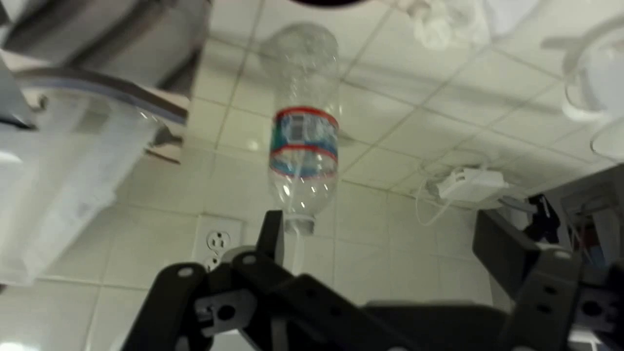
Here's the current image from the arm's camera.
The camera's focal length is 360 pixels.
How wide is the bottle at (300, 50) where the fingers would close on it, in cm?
6.2 centimeters.
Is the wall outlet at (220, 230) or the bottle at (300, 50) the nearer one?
The bottle.
